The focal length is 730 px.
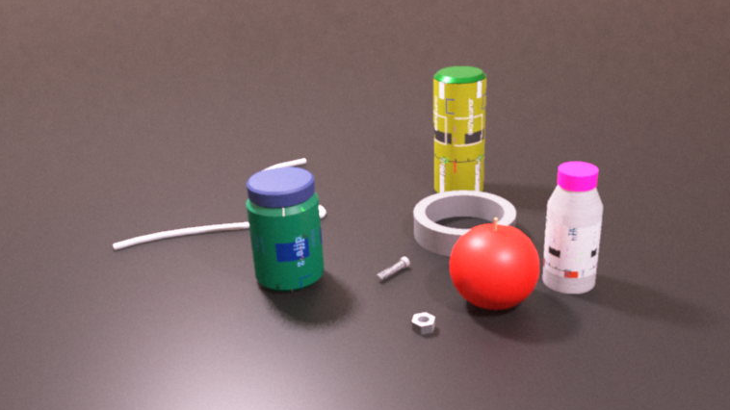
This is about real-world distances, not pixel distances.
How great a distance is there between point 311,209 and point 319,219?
21 mm

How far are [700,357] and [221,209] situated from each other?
487 millimetres

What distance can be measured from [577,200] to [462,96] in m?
0.198

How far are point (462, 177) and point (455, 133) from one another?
1.96 inches

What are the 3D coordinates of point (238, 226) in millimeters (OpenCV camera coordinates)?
(-129, 22, 739)

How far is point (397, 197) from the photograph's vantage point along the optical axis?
79.5cm

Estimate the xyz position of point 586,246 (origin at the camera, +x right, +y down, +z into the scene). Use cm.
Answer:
(17.8, 3.4, 58.8)

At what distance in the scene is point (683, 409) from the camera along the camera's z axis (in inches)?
18.76

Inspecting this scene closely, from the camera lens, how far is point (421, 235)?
68.8 centimetres

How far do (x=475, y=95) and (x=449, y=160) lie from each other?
0.073 metres

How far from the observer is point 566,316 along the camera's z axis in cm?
57.8

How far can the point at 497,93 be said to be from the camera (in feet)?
3.682

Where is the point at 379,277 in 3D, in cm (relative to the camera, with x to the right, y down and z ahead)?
(1.3, 6.3, 63.3)

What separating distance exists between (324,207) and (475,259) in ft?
0.849

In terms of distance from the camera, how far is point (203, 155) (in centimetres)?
94.1

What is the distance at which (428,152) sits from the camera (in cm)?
91.3

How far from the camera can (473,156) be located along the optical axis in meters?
0.759

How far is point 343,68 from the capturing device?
1.304m
